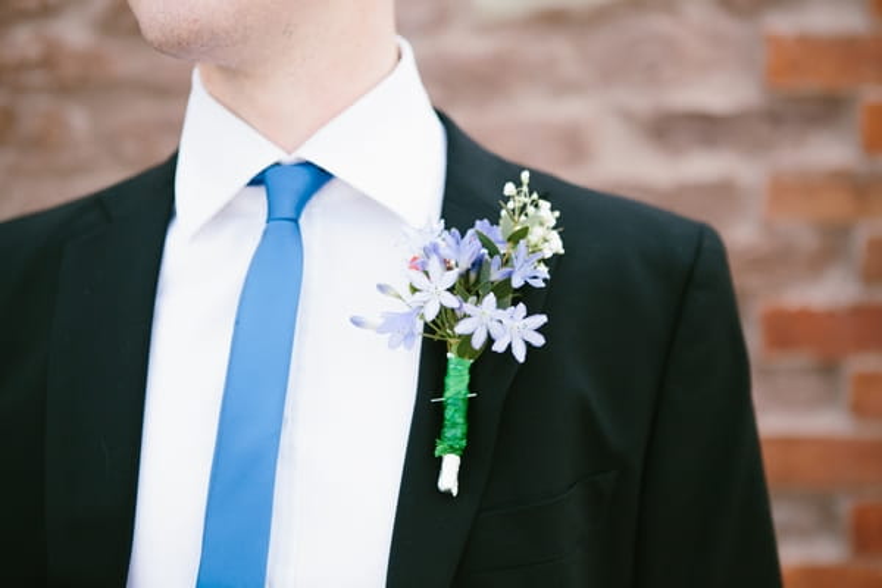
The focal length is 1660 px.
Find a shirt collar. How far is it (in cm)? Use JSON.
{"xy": [343, 147], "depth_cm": 81.3}
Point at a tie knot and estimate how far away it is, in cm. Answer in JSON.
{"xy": [290, 188], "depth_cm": 80.2}
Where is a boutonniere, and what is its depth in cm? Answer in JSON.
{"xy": [474, 300], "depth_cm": 74.4}
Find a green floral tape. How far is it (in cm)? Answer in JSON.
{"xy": [454, 407], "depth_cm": 76.2}
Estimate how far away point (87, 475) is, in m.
0.782
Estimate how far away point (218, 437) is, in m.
0.766
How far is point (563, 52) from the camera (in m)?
1.054
